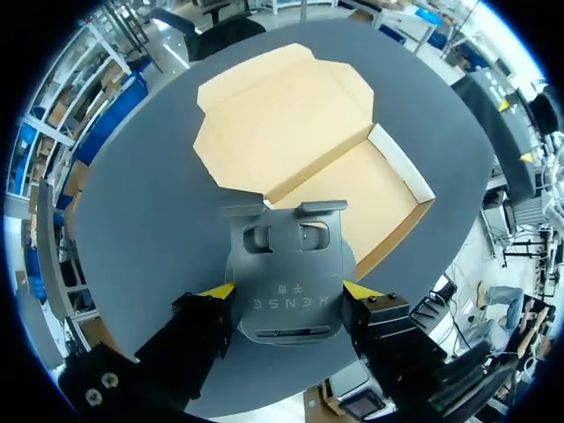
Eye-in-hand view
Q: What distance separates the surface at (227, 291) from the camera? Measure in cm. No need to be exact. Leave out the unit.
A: 9
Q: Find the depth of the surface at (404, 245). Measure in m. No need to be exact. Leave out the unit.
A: 0.24
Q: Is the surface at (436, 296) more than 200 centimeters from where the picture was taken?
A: Nope.
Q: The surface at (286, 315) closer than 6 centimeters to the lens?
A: Nope.
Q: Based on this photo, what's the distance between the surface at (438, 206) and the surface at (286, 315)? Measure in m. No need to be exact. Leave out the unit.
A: 0.31
